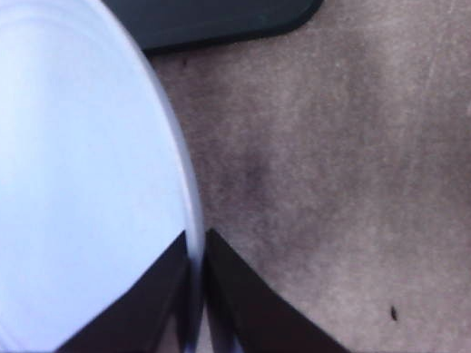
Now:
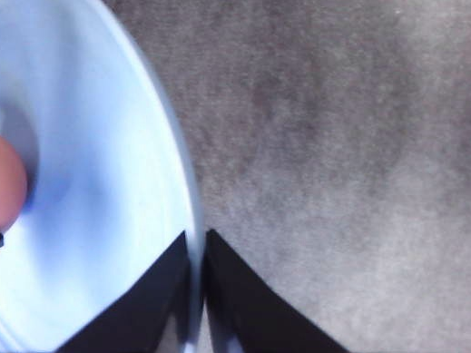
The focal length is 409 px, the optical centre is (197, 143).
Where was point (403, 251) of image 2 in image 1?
hidden
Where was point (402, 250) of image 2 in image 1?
hidden
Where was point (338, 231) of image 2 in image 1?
hidden
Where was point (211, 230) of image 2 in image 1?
on the gripper
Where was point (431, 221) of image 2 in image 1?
hidden
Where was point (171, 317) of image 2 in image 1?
on the gripper
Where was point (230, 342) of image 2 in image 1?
on the gripper
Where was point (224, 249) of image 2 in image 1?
on the gripper
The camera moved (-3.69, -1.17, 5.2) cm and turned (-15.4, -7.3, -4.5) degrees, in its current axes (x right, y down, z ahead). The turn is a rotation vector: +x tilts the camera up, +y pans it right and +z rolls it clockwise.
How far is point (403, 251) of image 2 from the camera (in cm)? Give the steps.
Match in image 1: hidden, so can't triangulate
Estimated depth ≈ 15.9 cm
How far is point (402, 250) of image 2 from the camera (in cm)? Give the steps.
Match in image 1: hidden, so can't triangulate
Estimated depth ≈ 15.9 cm
